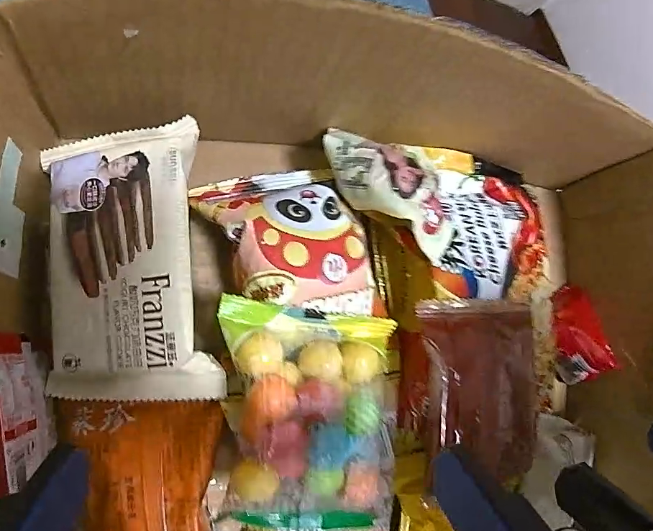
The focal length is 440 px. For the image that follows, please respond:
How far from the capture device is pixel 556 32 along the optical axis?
65.47 inches

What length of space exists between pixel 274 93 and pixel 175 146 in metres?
0.046

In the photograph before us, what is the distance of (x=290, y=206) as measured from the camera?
0.592ft

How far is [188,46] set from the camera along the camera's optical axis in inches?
5.42

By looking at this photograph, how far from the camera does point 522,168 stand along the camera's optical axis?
0.808 ft

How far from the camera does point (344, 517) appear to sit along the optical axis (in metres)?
0.154

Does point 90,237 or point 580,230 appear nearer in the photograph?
point 90,237

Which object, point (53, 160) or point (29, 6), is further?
point (53, 160)

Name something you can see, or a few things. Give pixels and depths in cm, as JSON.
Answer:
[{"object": "white biscuit packet", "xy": [121, 256], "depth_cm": 15.8}, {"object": "orange packet", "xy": [156, 501], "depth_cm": 15.0}, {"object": "cardboard box", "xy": [329, 69], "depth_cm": 16.0}]

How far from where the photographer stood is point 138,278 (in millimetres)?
158

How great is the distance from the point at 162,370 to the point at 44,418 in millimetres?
59

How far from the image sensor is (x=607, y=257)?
0.241 m

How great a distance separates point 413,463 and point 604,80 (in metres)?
1.963

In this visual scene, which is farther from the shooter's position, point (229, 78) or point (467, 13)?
point (467, 13)

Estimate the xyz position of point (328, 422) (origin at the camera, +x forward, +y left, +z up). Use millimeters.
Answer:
(156, -2, -57)

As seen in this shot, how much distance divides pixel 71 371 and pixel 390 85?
0.570ft

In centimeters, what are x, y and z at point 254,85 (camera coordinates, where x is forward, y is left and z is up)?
(16.8, 2.7, 7.4)

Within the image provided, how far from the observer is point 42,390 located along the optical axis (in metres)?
0.151
